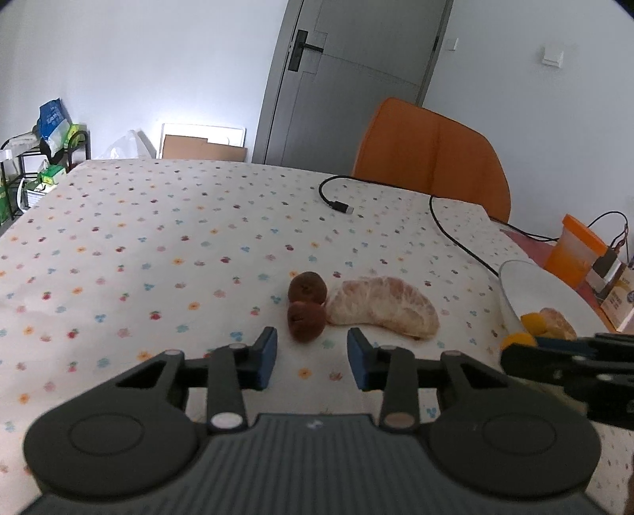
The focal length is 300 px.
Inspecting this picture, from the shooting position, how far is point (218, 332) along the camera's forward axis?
16.3 centimetres

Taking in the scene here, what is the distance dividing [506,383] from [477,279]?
0.258 meters

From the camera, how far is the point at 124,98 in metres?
1.143

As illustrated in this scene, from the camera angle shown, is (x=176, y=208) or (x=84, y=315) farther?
(x=176, y=208)

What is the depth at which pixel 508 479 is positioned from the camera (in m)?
0.034

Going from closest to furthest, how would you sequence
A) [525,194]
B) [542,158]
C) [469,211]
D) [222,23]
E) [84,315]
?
[84,315]
[469,211]
[542,158]
[525,194]
[222,23]

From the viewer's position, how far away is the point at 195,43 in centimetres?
107.9

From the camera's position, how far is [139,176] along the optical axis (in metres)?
0.304

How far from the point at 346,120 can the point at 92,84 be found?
147.2cm

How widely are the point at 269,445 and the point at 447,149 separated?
2.563 ft

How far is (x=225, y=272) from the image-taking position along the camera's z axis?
0.207 meters

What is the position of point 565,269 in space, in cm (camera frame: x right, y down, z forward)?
(42.2, 0.9, 36.0)

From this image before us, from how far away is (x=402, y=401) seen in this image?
0.219 ft

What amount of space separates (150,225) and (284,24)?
1.443 metres

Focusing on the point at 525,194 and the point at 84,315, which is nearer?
the point at 84,315

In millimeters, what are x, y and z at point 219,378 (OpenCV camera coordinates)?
(-28, 33, 79)

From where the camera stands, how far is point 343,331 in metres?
0.190

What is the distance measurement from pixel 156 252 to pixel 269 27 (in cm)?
149.0

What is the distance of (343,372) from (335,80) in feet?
5.127

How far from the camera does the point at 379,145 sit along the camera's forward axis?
0.567 m

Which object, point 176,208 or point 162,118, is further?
point 162,118

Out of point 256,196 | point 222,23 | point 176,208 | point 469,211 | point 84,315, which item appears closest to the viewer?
point 84,315

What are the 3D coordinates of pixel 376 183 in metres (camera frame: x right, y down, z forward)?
(0.100, -0.130, 0.456)
